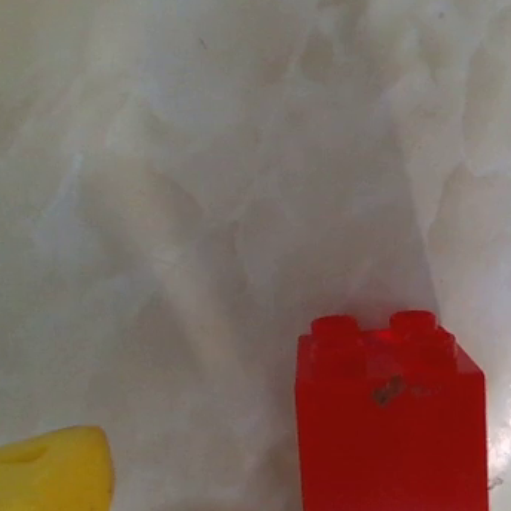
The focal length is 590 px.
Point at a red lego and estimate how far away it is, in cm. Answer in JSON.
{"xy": [388, 398], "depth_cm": 9.5}
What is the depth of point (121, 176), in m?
0.12
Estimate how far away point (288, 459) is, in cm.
13.0
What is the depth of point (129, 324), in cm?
12.6
